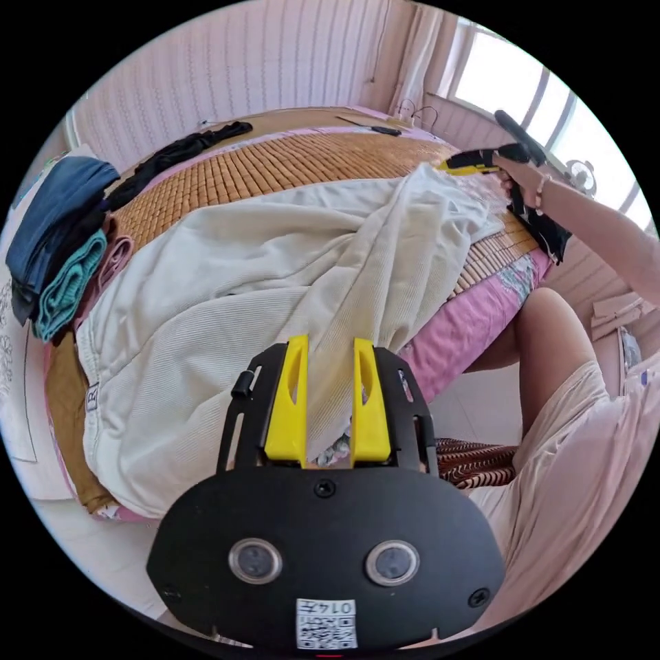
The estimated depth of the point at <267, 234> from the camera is 10 inches.
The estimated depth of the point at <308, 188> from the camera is 13 inches.
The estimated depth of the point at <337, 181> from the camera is 14 inches.
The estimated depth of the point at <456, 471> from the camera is 11 inches.
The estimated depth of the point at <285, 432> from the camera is 3 inches.
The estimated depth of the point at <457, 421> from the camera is 28 inches.
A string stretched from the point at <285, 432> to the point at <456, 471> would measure 16 inches.
